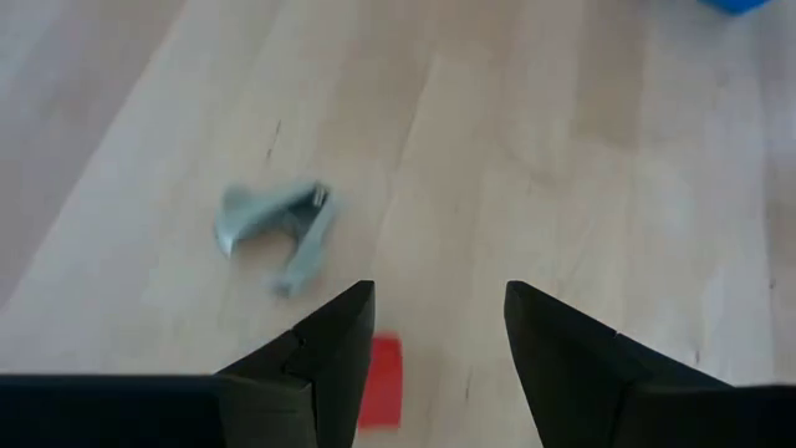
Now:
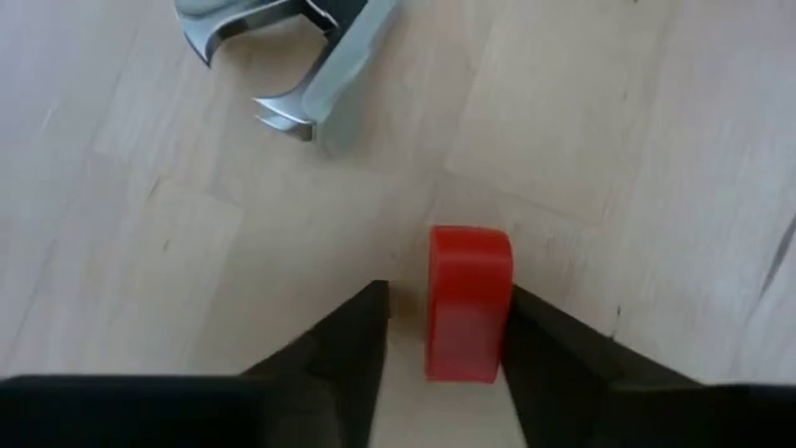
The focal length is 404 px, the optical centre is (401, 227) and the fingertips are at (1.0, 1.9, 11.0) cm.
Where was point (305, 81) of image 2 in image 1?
[286, 263]
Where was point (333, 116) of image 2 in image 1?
[305, 279]
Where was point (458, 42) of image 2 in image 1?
[364, 230]
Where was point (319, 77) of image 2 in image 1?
[294, 260]
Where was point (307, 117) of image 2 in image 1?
[289, 282]
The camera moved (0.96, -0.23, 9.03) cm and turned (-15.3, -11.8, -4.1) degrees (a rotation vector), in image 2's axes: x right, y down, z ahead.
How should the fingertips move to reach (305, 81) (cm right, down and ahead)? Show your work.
In image 1: (286, 263)
Lens distortion: small
With the camera's turn undone = (286, 263) rotated by (15.3, 11.8, 4.1) degrees = (373, 149)
Parallax in x = 373 − 305 = 68 px
Pixels from centre = 373 − 401 = -28 px
Depth = (focal length × move right − pixels from centre × move ahead) / parallax = (404 × 0.96 − (-28) × 9.03) / 68 = (387.84 − (-252.84)) / 68 = 640.68 / 68 = 9.4 cm
Right of the camera = (x − centre x) × depth / focal length = (305 − 401) × 9.4 / 404 = -2.2 cm
Down from the camera = (y − centre y) × depth / focal length = (81 − 227) × 9.4 / 404 = -3.4 cm
Offset = (right, down, depth) − fingertips = (-2.2, -3.4, 9.4) − (1.0, 1.9, 11.0) = (-3.2, -5.3, -1.6) cm
Between the fingers? no
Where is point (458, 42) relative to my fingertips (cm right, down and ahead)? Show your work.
In image 1: (364, 230)
Lens distortion: small
With the camera's turn undone = (364, 230) rotated by (15.3, 11.8, 4.1) degrees = (452, 120)
Parallax in y = 120 − 42 = 78 px
Pixels from centre = 120 − 227 = -107 px
Depth = (focal length × move down − pixels from centre × move ahead) / parallax = (404 × (-0.23) − (-107) × 9.03) / 78 = (-92.92 − (-966.21)) / 78 = 873.29 / 78 = 11.2 cm
Right of the camera = (x − centre x) × depth / focal length = (458 − 401) × 11.2 / 404 = 1.6 cm
Down from the camera = (y − centre y) × depth / focal length = (42 − 227) × 11.2 / 404 = -5.1 cm
Offset = (right, down, depth) − fingertips = (1.6, -5.1, 11.2) − (1.0, 1.9, 11.0) = (0.6, -7.0, 0.2) cm
Between the fingers? no
